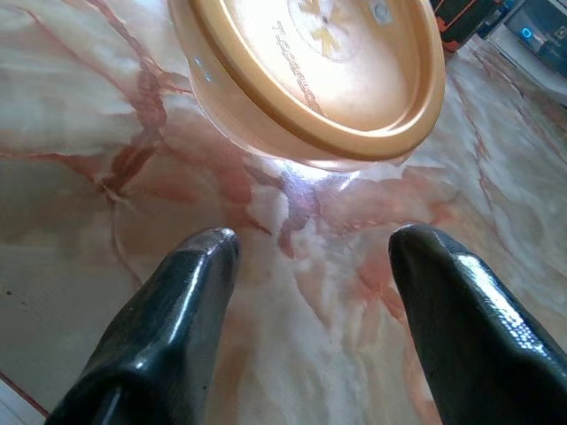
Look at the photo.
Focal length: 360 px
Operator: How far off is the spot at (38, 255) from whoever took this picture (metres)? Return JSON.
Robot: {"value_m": 0.114}
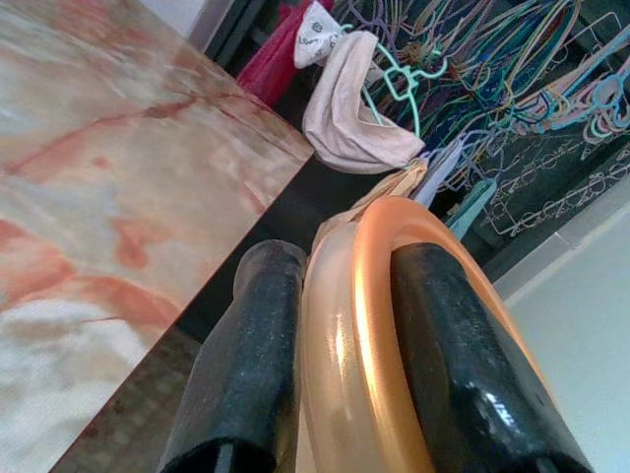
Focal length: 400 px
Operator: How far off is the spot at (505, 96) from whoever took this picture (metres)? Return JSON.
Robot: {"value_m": 0.711}
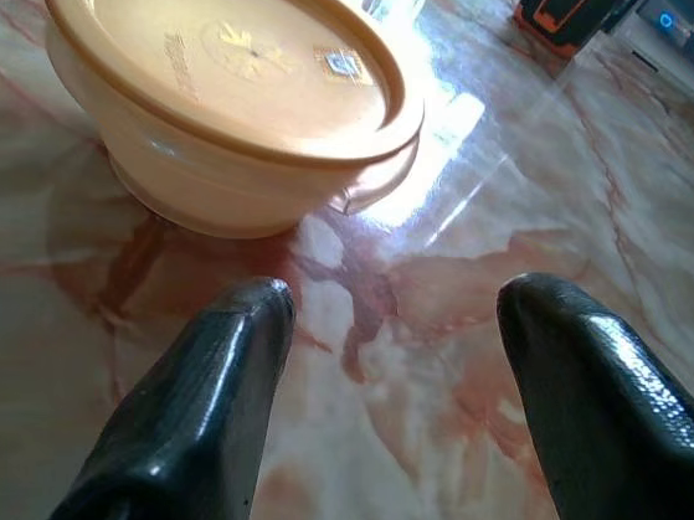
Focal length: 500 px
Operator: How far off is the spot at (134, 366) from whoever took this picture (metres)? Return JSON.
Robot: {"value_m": 0.136}
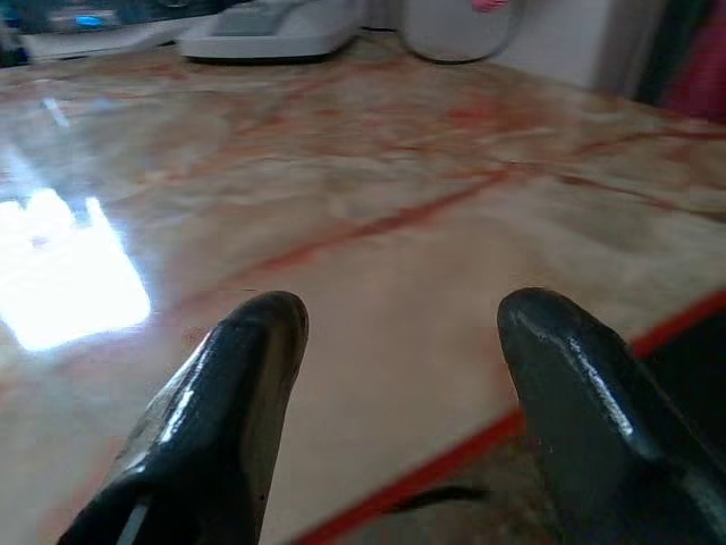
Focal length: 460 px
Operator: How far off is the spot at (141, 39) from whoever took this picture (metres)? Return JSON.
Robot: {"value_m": 0.812}
